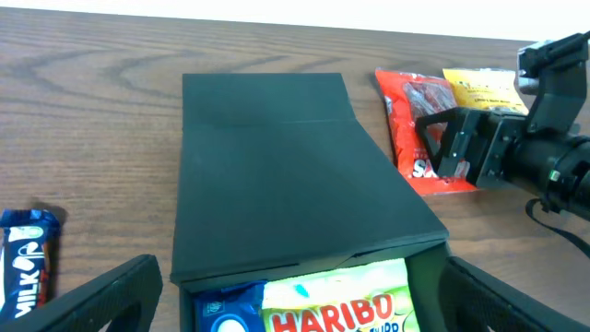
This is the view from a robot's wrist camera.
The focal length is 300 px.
Looking at this photo, would you say pixel [241, 160] is nearer to the camera than pixel [443, 303]?
(A) Yes
(B) No
Answer:
B
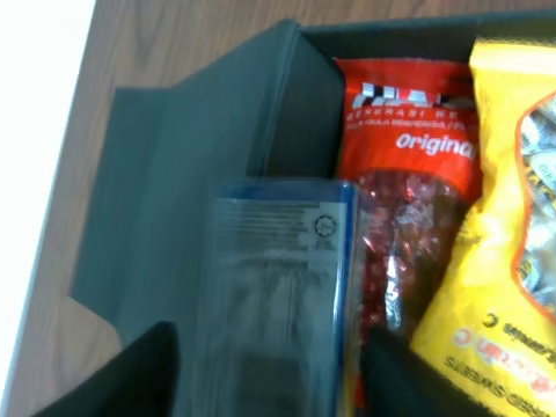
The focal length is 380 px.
Looking at this photo, would you say pixel [94, 283] is nearer to the camera than pixel [516, 87]?
(A) Yes
(B) No
Answer:
B
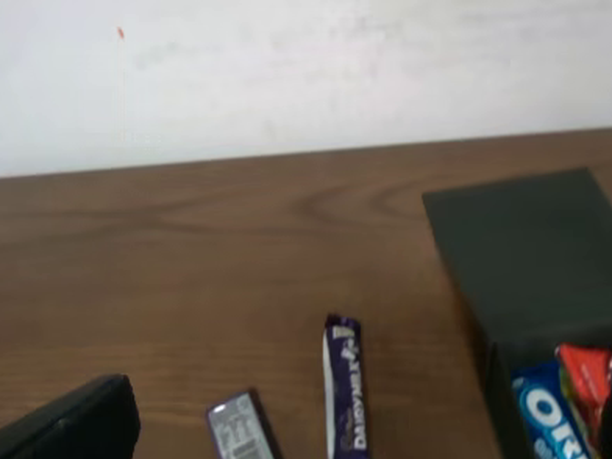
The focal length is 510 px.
Looking at this photo, would you say pixel [377, 284] is nearer to the camera than pixel [252, 205]?
(A) No
(B) Yes
Answer:
B
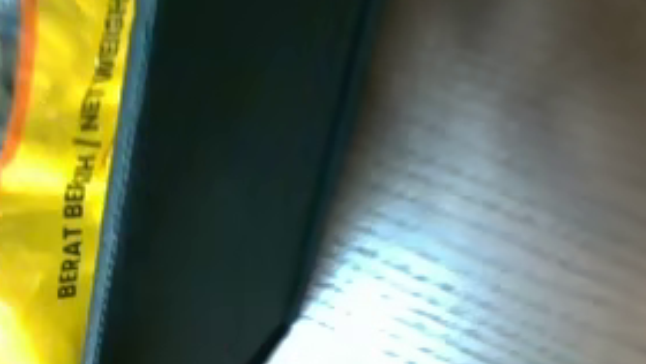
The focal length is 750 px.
Looking at this photo, would you say pixel [21, 157] is nearer to the camera than pixel [397, 201]?
(A) Yes
(B) No
Answer:
A
